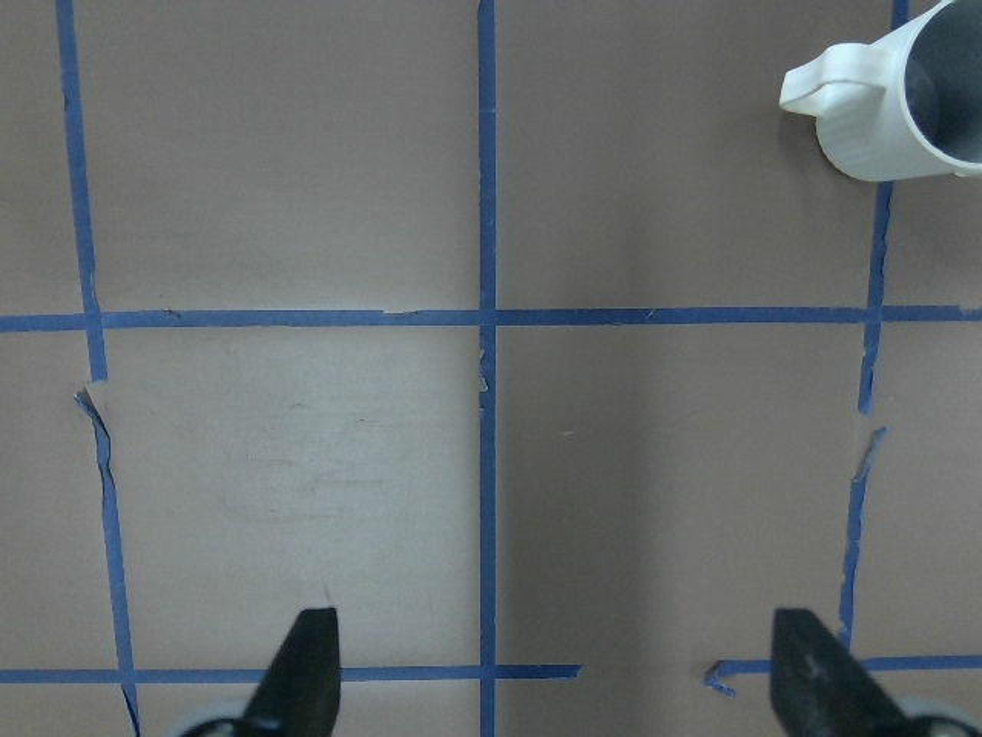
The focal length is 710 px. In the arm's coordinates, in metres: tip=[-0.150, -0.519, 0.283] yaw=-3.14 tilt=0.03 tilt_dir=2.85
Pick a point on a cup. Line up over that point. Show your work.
Cup: pixel (895, 100)
Going straight down, the gripper lands at: (505, 407)
Offset right in the picture ≈ 0.181 m
Offset up in the picture ≈ 0.158 m
Picture right, in the arm's axes = (cos(yaw), sin(yaw)) = (cos(-3.14), sin(-3.14)) = (-1.000, -0.002)
Picture up, in the arm's axes = (-sin(yaw), cos(yaw)) = (0.002, -1.000)
Move = offset right · picture right + offset up · picture up = 0.181 · (-1.000, -0.002) + 0.158 · (0.002, -1.000) = (-0.181, -0.158) m
Target = tip + move = (-0.150, -0.519) + (-0.181, -0.158) = (-0.331, -0.677) m
Distance to move = √((-0.181)² + (-0.158)²) = 0.240 m
Lined up before the move (within 0.02 m)? 0.240 ≥ 0.02, so no
